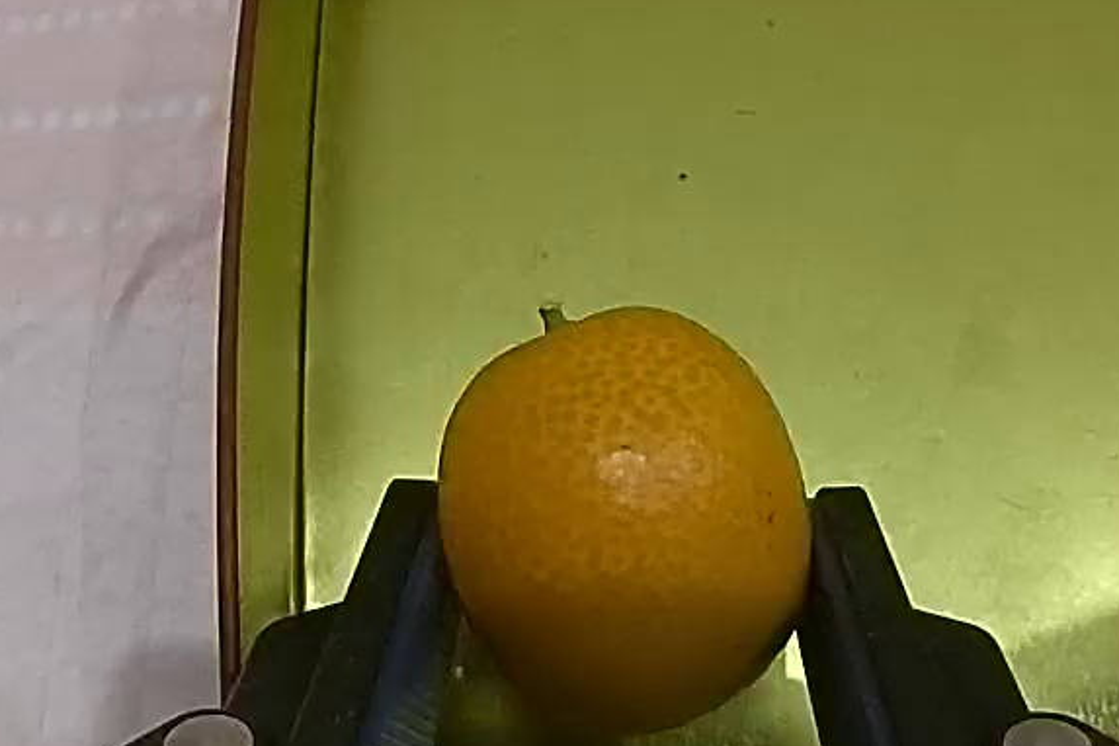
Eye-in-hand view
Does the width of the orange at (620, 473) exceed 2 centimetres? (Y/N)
Y
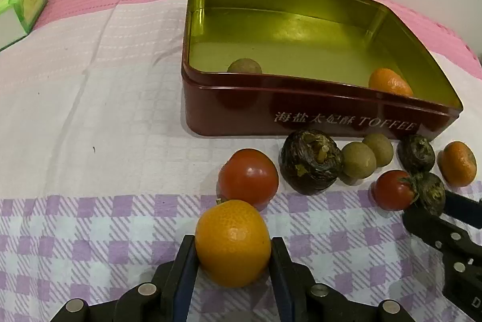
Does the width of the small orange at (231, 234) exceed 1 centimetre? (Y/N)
Y
